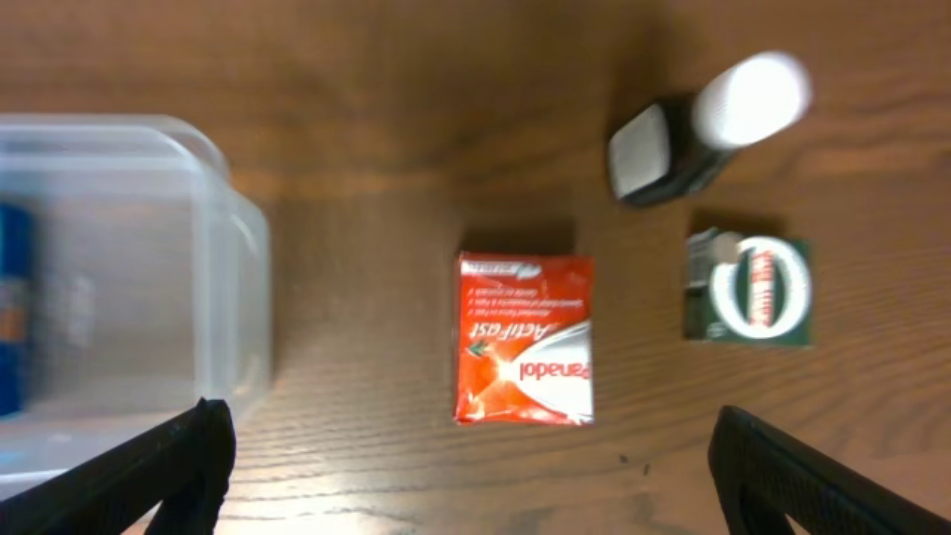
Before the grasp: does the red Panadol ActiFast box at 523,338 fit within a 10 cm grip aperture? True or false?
true

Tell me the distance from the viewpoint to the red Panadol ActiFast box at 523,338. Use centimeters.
24.0 cm

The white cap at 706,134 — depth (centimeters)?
19.6 cm

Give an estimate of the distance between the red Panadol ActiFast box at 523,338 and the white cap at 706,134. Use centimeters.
12.2 cm

